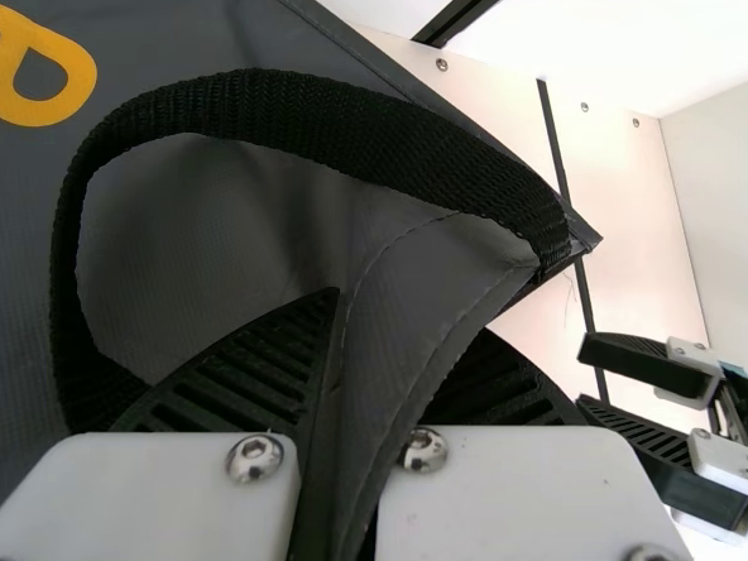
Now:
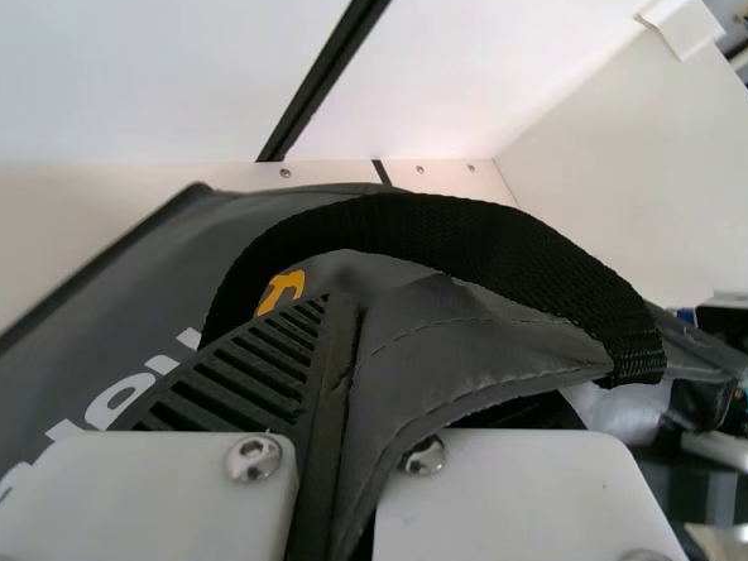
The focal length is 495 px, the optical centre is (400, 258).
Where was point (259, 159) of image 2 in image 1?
[416, 38]
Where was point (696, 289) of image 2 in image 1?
out of view
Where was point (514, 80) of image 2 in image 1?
out of view
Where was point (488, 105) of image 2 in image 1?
[705, 46]
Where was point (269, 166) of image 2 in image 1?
[425, 49]
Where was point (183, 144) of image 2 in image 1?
out of view
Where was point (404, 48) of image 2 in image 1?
out of view
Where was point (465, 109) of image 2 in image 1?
[677, 43]
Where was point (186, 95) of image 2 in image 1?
out of view
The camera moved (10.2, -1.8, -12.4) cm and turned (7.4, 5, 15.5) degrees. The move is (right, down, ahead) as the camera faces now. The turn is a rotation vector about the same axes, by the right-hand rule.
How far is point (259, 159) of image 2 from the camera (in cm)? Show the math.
Same point in image 1: (416, 38)
Lens distortion: small
Corrected for the turn = (416, 38) rotated by (-7.4, -5, -15.5) degrees = (325, 118)
Shift in x = 325 - 259 = 66 px
Pixels from centre = 325 - 400 = -75 px
Depth = (focal length * move right - pixels from centre * move ahead) / shift = (495 * 10.2 - (-75) * (-12.4)) / 66 = (5049 - 930) / 66 = 4119 / 66 = 62.4 cm
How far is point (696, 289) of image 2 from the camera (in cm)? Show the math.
Same point in image 1: out of view, so can't triangulate
Depth by eye: about 73.9 cm
